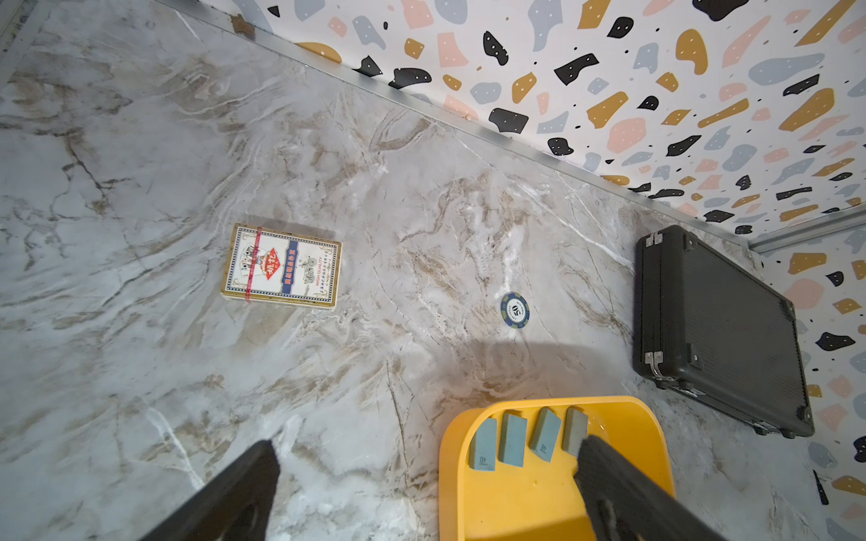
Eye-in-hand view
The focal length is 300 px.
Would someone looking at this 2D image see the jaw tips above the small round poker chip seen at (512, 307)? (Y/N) N.
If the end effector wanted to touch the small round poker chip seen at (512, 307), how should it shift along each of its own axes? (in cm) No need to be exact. Right 10 centimetres, then down 10 centimetres, then forward 25 centimetres.
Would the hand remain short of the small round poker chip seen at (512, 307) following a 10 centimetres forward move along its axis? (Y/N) Y.
